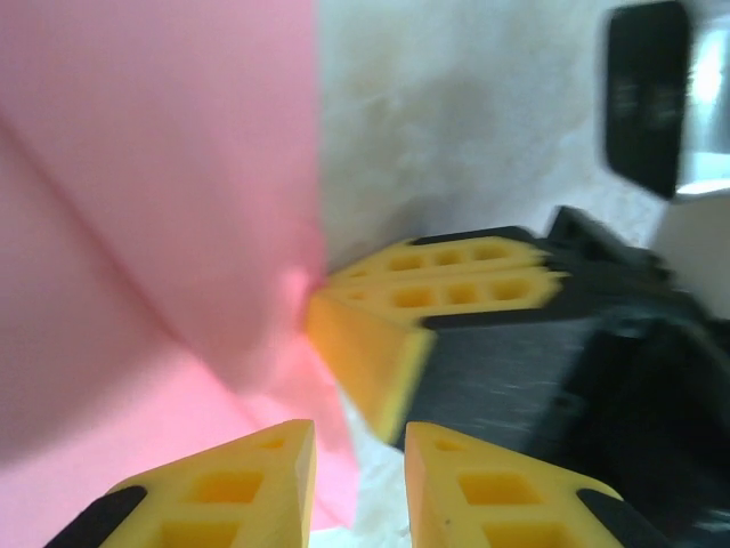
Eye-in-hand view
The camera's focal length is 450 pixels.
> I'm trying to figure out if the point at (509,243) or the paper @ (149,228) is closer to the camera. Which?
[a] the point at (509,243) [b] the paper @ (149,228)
b
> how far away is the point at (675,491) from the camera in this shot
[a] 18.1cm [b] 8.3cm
b
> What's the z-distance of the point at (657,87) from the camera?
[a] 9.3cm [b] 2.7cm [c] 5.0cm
a
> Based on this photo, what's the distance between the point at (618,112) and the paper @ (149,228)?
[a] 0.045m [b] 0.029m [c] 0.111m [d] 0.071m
c
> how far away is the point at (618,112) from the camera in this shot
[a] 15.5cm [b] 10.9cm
b
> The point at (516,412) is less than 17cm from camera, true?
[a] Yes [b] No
a
